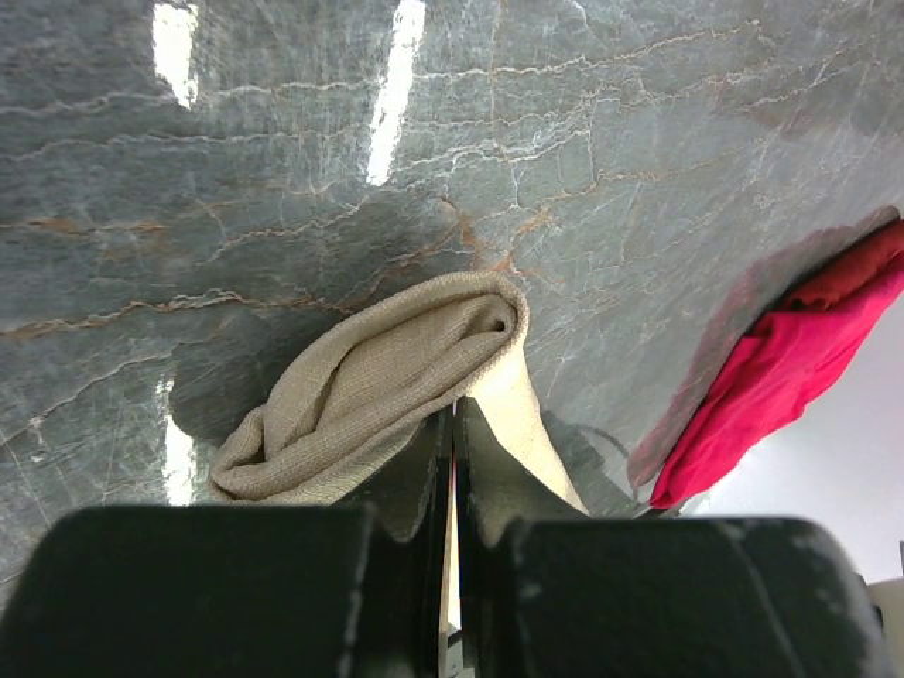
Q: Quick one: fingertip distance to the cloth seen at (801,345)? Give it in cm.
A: about 35.1 cm
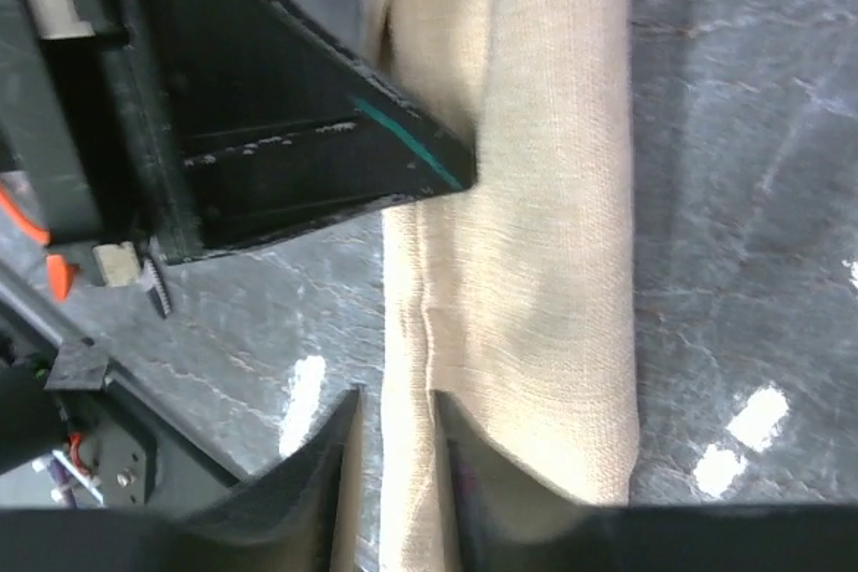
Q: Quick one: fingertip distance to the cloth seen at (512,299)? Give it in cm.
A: about 4.6 cm
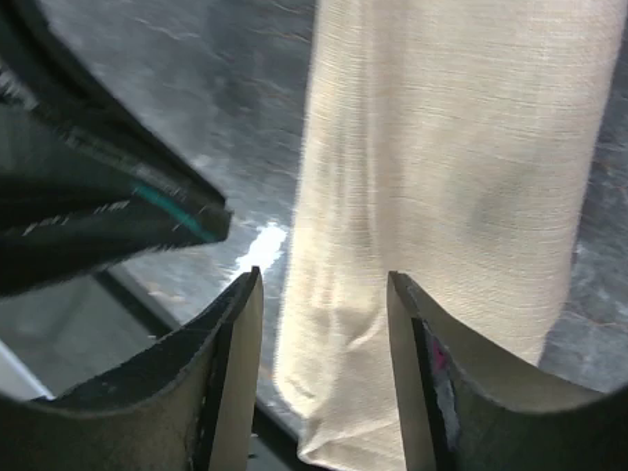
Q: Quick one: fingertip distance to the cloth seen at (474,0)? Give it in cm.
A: about 8.6 cm
